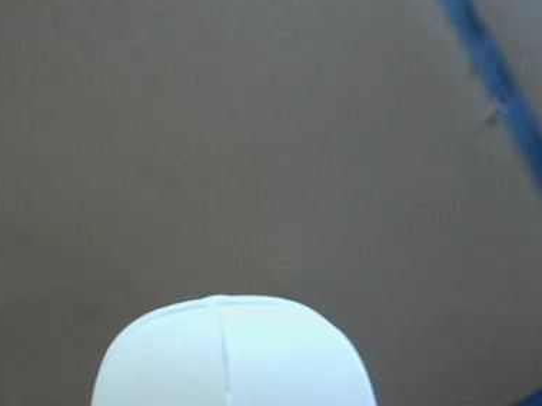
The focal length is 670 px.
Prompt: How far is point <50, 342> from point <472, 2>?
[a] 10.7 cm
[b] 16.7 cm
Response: b

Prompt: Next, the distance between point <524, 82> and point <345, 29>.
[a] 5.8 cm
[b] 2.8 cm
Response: a

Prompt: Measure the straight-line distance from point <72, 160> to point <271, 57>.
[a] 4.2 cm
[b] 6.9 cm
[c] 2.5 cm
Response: b

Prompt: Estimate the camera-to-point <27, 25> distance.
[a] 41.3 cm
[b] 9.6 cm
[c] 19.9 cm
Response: c

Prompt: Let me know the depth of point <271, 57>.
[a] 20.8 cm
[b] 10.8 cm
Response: a

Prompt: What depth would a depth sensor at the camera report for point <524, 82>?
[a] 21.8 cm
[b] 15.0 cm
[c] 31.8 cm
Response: a

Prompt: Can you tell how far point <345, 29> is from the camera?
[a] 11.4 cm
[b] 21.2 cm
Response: b

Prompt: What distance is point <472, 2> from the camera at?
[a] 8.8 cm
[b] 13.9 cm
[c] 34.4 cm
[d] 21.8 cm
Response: d

